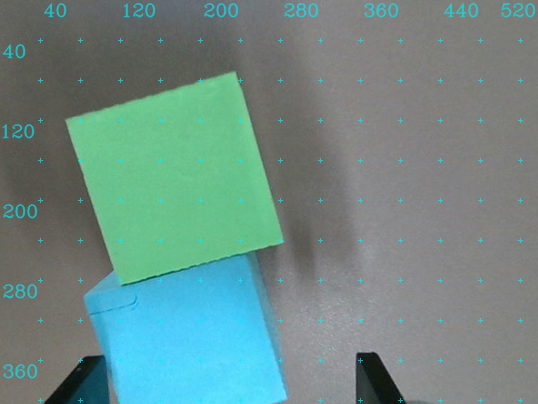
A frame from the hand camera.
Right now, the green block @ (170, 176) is 76 mm from the gripper tips.
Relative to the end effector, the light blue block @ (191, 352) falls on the left.
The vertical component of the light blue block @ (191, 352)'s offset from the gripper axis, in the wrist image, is 11 mm up.
